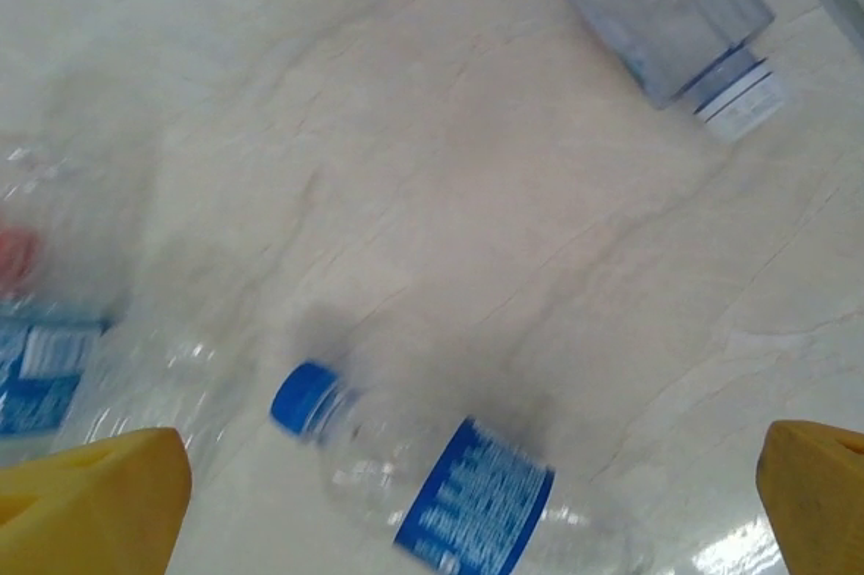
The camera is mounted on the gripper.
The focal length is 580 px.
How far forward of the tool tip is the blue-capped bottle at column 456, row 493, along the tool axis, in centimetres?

8 centimetres

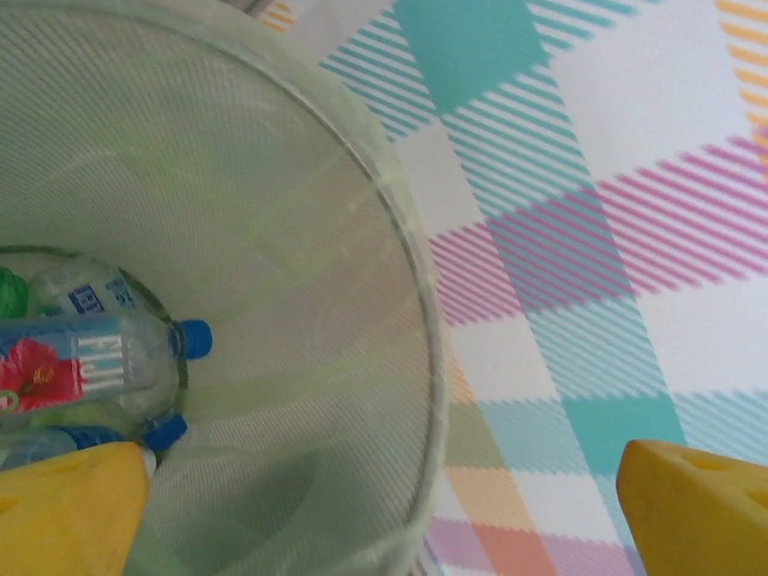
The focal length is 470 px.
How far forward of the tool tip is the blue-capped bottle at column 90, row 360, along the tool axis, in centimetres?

17 centimetres

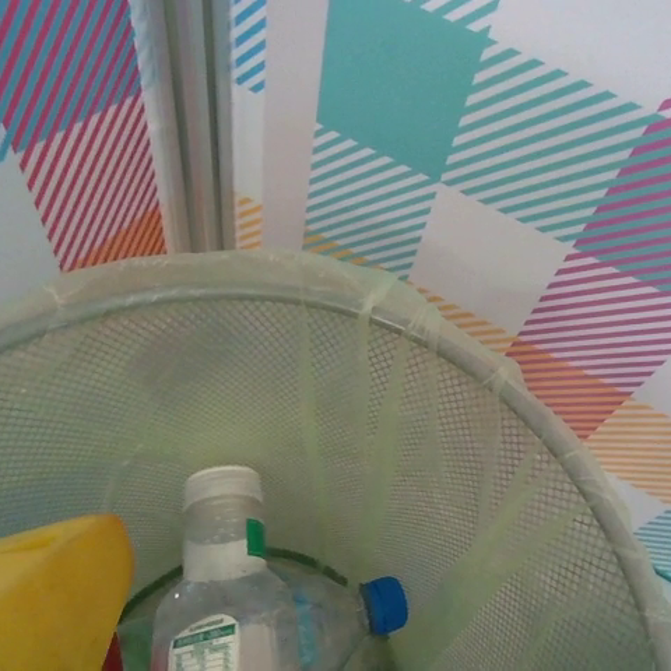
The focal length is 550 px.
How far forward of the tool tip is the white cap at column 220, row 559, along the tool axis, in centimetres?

11 centimetres

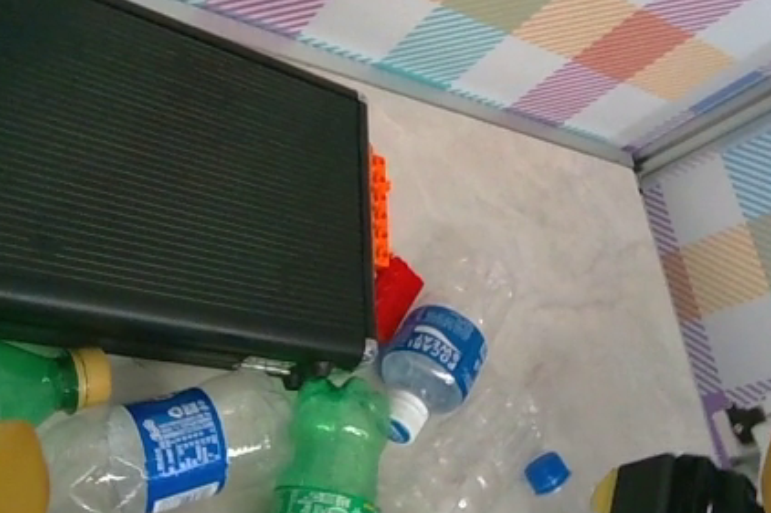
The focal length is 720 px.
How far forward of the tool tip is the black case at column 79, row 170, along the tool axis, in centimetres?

27 centimetres

